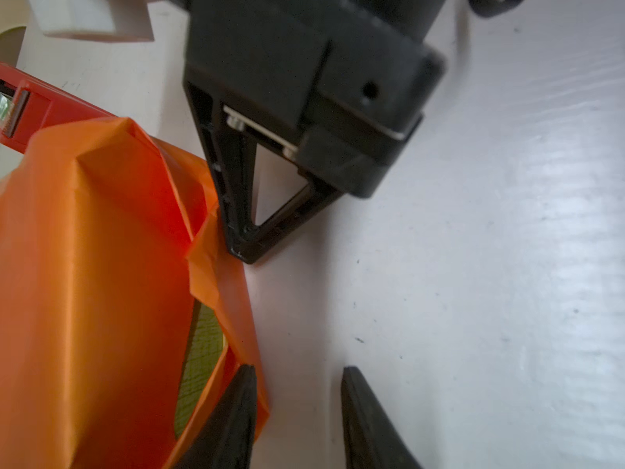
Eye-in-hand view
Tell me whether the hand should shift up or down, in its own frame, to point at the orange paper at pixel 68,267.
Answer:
Up.
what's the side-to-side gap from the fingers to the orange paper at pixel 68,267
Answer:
Left by 2.8 inches.
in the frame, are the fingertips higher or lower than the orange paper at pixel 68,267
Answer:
Lower.
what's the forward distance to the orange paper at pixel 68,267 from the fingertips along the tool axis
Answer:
0.3 inches.
